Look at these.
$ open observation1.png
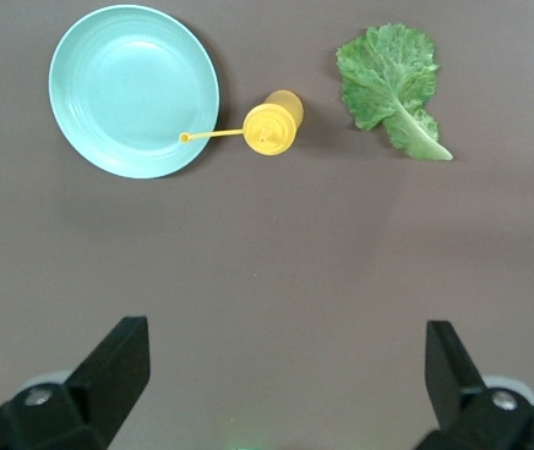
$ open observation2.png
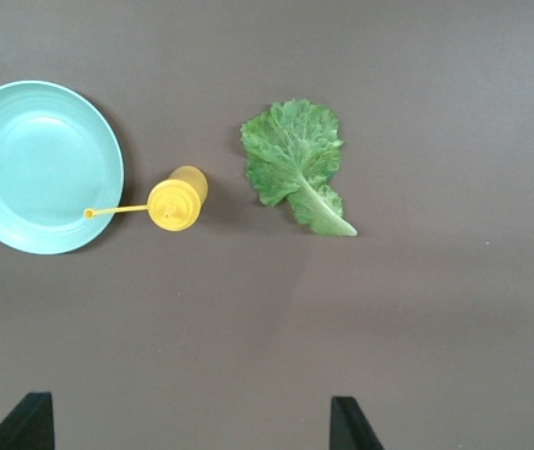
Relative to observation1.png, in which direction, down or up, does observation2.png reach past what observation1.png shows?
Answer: Up.
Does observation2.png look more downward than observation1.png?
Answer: No.
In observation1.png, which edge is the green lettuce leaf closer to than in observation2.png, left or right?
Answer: Right.
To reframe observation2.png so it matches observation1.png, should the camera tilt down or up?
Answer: Down.
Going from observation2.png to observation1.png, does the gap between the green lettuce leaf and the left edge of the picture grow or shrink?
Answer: Grow.
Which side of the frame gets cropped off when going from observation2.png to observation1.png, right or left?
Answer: Right.
